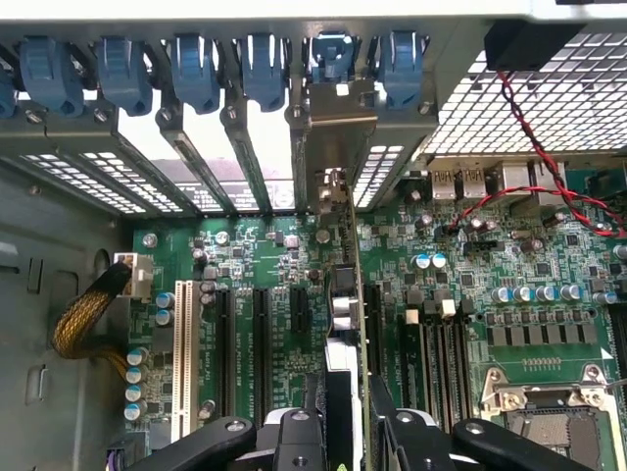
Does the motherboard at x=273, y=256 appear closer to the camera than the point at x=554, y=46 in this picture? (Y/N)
N
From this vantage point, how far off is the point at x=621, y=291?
The point at x=621, y=291 sits about 9 in away.
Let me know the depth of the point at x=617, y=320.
It's roughly 9 in from the lens.
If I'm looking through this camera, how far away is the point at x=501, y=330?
The point at x=501, y=330 sits about 8 in away.
